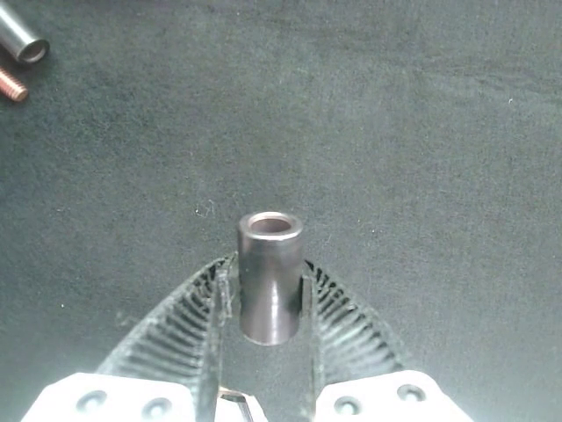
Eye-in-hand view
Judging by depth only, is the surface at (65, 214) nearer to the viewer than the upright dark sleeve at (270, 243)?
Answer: no
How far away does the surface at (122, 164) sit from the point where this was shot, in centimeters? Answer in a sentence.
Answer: The distance between the lens and the surface at (122, 164) is 21.9 cm.
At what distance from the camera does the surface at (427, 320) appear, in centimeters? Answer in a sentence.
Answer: Seen from the camera, the surface at (427, 320) lies at a depth of 24.5 cm.
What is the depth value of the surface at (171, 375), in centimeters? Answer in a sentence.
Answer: The distance from the camera to the surface at (171, 375) is 8.3 cm.
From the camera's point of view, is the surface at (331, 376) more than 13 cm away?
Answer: no
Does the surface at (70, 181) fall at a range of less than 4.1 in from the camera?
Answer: no
